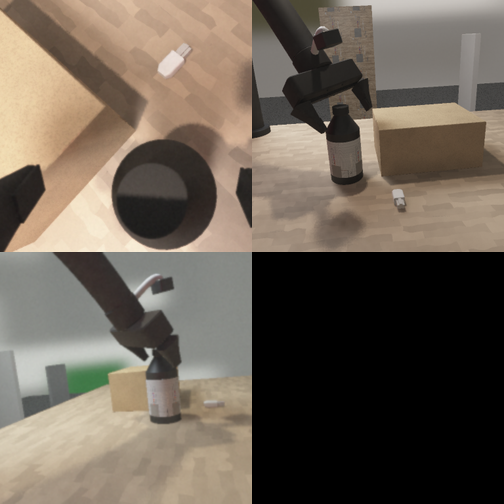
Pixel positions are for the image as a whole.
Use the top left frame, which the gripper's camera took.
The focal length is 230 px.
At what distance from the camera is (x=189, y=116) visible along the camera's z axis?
0.242 m

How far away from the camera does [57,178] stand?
190mm

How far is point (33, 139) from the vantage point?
17.2cm

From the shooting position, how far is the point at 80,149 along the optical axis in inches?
7.22

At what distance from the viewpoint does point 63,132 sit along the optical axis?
0.167 meters

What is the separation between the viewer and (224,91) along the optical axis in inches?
9.35

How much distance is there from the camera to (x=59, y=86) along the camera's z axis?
0.574 feet

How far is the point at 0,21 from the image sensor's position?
20.2 centimetres
